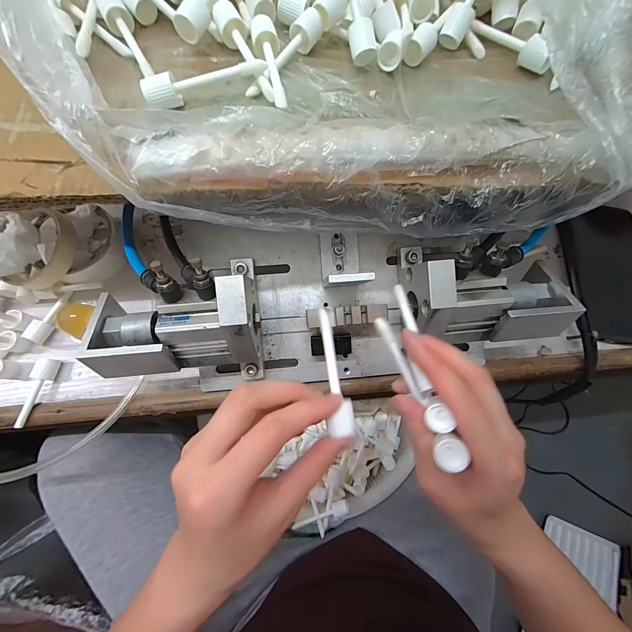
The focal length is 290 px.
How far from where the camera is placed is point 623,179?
0.18 meters

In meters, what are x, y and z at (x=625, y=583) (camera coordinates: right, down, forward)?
(0.937, 0.811, 0.888)

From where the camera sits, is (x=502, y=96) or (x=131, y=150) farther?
(x=502, y=96)

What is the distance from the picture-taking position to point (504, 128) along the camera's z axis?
0.618 feet

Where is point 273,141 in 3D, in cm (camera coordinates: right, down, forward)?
(-2.5, -10.1, 16.8)

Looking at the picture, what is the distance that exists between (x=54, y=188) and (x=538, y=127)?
0.32 metres

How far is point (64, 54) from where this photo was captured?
168 millimetres

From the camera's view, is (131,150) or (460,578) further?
(460,578)

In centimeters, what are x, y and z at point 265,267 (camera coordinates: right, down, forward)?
(-4.8, -4.5, 27.7)

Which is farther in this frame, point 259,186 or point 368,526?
point 368,526

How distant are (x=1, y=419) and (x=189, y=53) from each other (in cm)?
36.1

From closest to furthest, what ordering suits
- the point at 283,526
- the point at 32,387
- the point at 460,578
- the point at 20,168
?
the point at 283,526, the point at 20,168, the point at 32,387, the point at 460,578

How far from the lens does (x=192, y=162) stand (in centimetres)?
17.0

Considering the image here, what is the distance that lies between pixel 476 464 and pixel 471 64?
0.965 ft

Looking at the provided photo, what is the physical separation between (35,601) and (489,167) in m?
0.82

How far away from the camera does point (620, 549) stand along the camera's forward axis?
0.91 meters

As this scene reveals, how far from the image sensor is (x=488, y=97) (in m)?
0.22

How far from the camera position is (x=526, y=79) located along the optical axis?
0.23 metres

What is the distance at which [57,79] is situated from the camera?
0.541 ft

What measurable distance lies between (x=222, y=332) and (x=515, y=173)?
0.731 ft

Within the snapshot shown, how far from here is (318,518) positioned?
15.96 inches

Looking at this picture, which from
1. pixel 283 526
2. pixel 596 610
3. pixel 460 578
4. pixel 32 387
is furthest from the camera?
pixel 460 578
